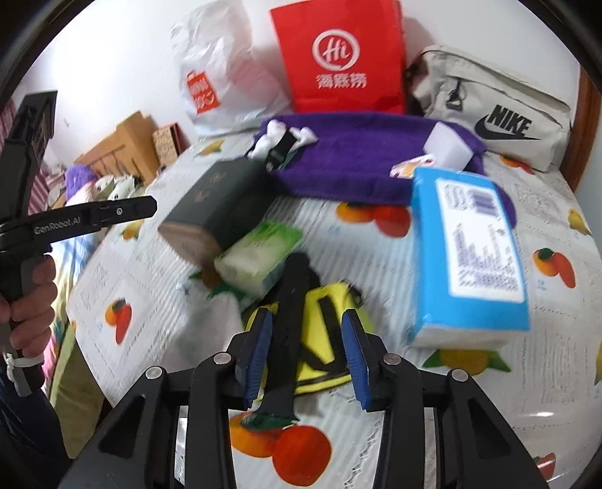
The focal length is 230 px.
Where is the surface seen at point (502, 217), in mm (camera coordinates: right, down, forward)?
(164, -31, 140)

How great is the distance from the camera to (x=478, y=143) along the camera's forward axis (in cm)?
27.2

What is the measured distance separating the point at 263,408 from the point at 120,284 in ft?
0.887

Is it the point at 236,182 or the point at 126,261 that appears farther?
the point at 126,261

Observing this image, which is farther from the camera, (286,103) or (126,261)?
(286,103)

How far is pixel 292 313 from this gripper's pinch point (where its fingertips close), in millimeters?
41

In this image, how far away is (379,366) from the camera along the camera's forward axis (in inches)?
2.92

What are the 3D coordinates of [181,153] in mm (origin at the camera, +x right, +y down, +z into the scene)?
(-489, -404, 754)

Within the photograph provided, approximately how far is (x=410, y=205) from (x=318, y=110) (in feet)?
1.026

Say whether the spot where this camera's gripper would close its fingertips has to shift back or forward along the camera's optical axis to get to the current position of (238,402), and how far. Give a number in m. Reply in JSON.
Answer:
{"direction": "back", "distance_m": 0.065}

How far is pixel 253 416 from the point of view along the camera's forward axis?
0.472ft

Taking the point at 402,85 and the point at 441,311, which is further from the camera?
the point at 402,85

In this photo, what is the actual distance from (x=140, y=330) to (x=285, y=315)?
0.577ft

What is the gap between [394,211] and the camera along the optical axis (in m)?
0.240

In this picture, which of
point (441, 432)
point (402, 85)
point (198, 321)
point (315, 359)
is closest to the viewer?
point (441, 432)

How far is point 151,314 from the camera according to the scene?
8.34 inches

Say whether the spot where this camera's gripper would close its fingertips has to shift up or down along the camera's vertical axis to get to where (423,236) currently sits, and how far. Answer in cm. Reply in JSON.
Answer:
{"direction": "up", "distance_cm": 5.0}

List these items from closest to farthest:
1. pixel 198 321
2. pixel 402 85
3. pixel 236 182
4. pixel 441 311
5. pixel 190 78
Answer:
pixel 441 311 → pixel 198 321 → pixel 236 182 → pixel 402 85 → pixel 190 78

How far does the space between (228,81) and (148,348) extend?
1.471 feet

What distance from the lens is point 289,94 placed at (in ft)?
1.395

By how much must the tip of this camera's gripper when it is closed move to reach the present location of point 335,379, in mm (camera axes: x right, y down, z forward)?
(19, 46, 10)

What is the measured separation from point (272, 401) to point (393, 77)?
470 millimetres

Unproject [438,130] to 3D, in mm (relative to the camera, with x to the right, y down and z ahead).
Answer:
(179, -169, 241)

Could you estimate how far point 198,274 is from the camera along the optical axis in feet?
0.777

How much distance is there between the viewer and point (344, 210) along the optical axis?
253 mm

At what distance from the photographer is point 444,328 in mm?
113

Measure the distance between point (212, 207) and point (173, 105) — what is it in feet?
2.501
